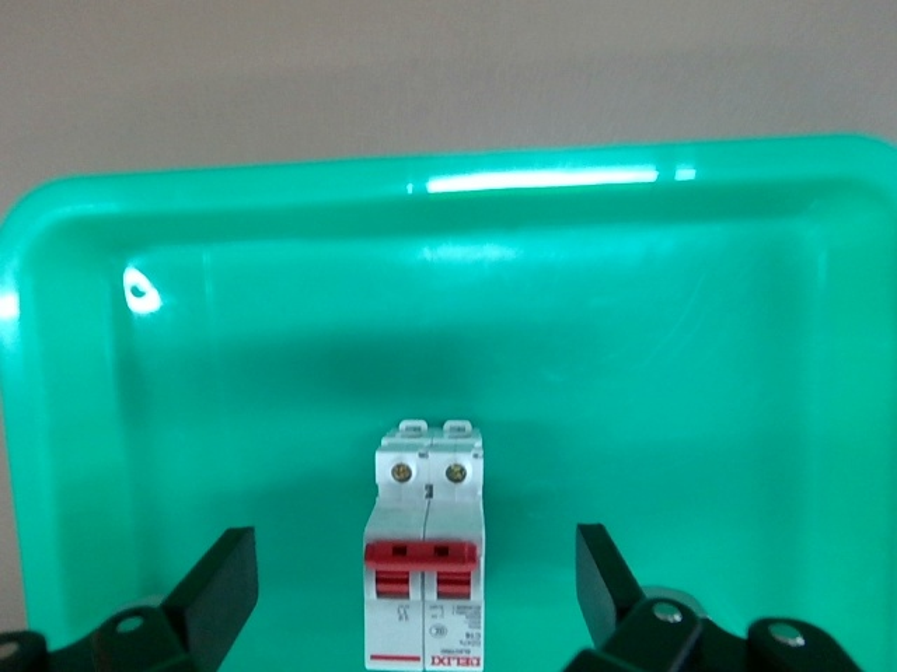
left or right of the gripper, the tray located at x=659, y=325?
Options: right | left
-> right
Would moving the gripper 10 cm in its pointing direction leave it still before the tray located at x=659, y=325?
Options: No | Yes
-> No
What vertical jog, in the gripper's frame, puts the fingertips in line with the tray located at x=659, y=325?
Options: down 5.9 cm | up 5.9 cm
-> up 5.9 cm
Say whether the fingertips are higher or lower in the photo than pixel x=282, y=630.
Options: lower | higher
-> higher
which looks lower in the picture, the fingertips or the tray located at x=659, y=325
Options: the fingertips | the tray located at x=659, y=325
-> the fingertips
